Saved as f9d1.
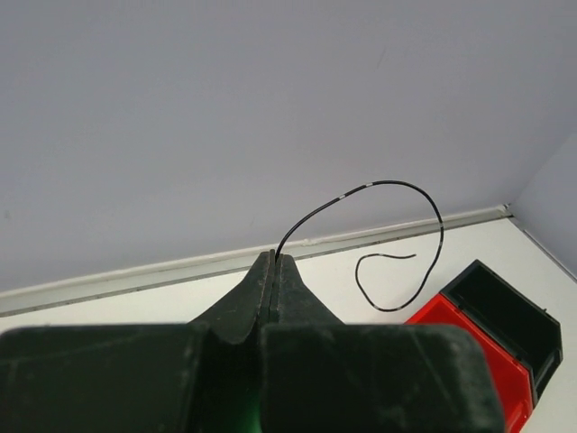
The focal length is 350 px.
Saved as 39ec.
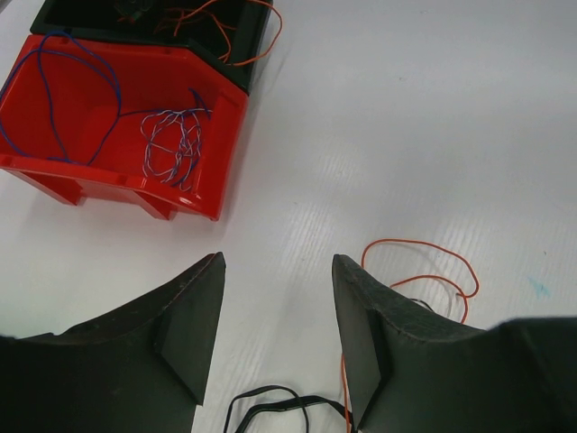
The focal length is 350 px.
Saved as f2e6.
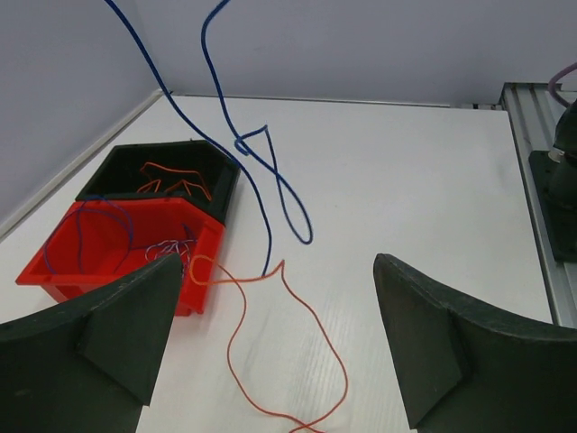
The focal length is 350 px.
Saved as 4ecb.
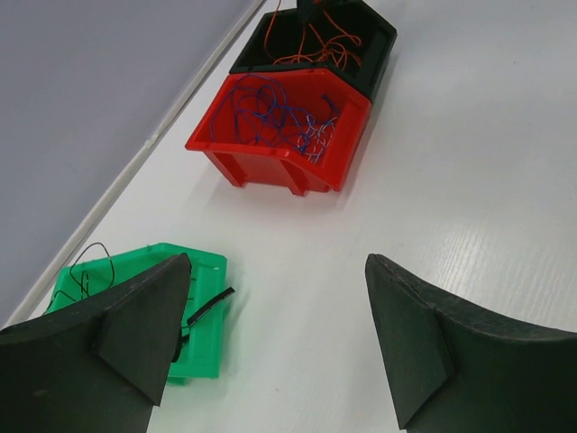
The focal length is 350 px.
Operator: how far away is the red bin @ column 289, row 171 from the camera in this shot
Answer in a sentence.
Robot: Seen from the camera, the red bin @ column 289, row 171 lies at a depth of 0.372 m.
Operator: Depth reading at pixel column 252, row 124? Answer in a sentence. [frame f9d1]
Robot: The picture puts pixel column 252, row 124 at a depth of 0.427 m.
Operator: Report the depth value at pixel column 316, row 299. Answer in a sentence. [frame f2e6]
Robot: Looking through the camera, pixel column 316, row 299 is about 0.385 m away.
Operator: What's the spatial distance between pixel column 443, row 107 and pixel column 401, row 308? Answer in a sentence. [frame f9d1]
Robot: Going straight from pixel column 443, row 107 to pixel column 401, row 308 covers 0.318 m.
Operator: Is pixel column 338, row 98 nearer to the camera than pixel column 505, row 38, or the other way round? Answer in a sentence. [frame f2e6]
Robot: Of the two, pixel column 505, row 38 and pixel column 338, row 98, the one nearest the camera is pixel column 505, row 38.
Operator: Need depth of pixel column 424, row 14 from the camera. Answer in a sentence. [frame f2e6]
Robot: From where the picture was taken, pixel column 424, row 14 is about 0.596 m away.
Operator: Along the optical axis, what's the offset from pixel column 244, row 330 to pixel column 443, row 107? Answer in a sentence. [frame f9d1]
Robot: How much farther pixel column 443, row 107 is than pixel column 244, row 330 from the camera: 0.456 m.
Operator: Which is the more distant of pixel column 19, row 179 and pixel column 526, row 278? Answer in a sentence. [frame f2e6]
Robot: Looking at pixel column 19, row 179 and pixel column 526, row 278, the one further back is pixel column 19, row 179.
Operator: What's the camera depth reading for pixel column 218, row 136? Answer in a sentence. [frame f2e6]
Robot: The z-distance from the camera to pixel column 218, row 136 is 0.646 m.
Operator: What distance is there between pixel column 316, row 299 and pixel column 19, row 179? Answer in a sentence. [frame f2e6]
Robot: Measured point to point, pixel column 316, row 299 and pixel column 19, row 179 are 0.520 m apart.
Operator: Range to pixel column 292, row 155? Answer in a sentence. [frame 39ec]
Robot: Pixel column 292, row 155 lies at roughly 0.326 m from the camera.
